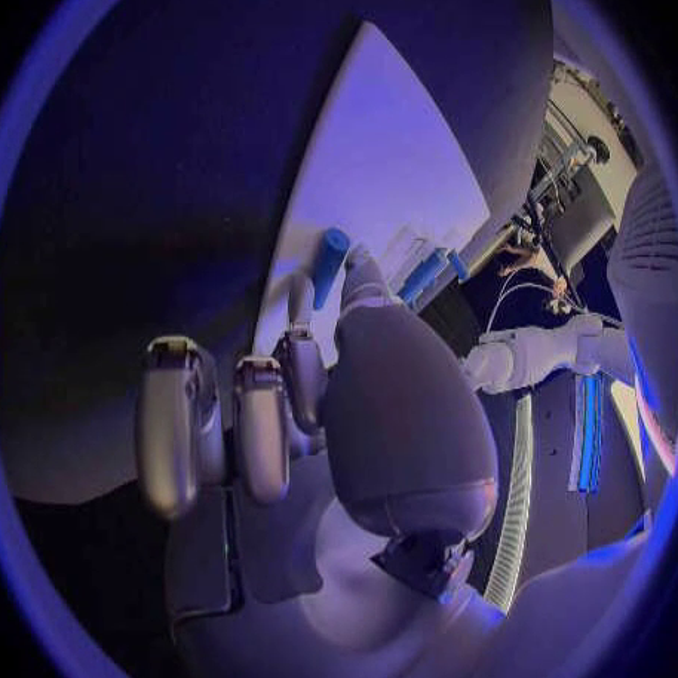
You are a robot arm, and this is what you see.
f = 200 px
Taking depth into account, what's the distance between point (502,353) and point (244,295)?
Approximately 46.0 centimeters
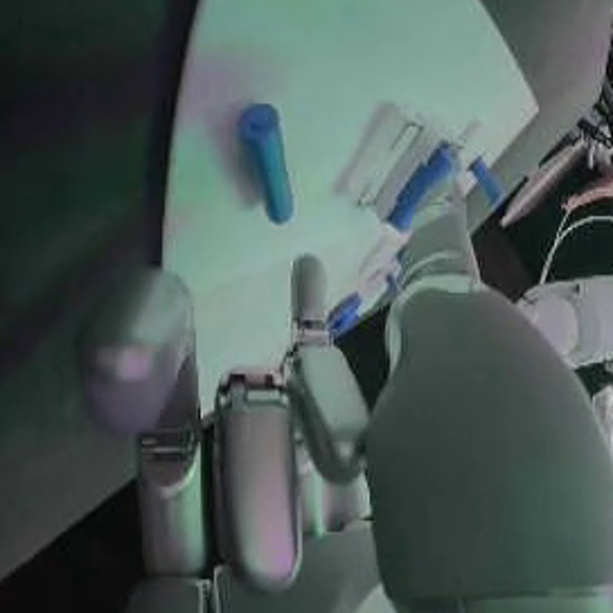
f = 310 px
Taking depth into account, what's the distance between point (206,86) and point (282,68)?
Approximately 2.8 centimeters
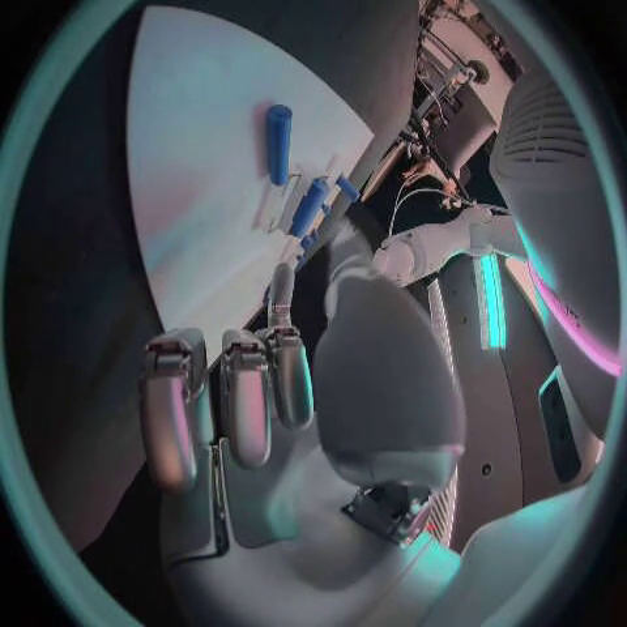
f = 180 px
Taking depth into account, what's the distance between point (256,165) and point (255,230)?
Approximately 6.7 centimeters
